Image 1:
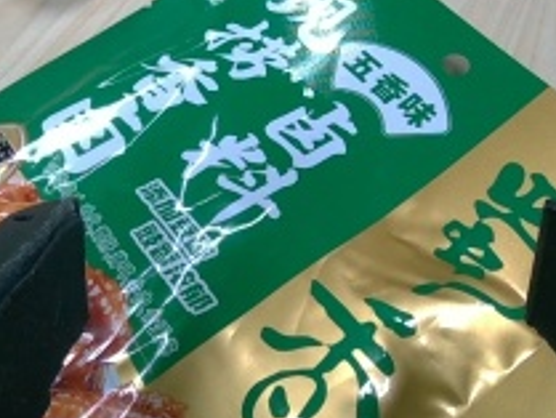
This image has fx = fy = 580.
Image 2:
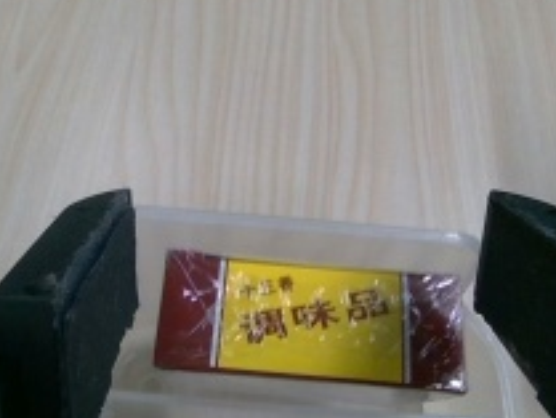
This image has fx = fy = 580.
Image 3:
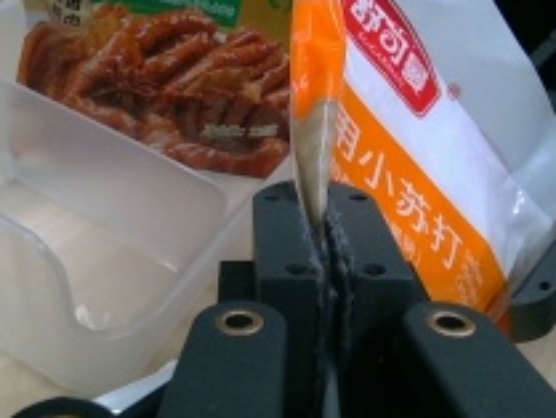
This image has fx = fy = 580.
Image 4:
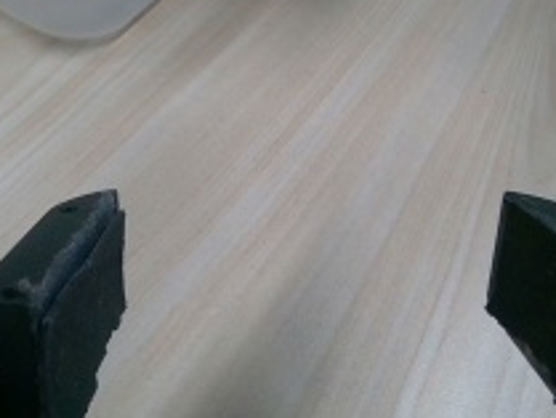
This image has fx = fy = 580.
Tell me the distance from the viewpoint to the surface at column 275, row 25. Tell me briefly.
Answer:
221 millimeters from the camera.
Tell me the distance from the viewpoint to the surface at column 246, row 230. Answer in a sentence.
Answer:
It's about 169 millimeters away.
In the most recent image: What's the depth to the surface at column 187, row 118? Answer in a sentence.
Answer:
The depth is 186 millimeters.
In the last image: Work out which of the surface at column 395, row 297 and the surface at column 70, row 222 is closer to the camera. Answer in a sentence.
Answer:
The surface at column 70, row 222 is closer to the camera.
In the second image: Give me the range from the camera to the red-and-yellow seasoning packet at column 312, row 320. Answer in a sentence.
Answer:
I'd say 94 millimeters.
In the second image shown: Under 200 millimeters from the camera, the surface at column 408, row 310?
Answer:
Yes.
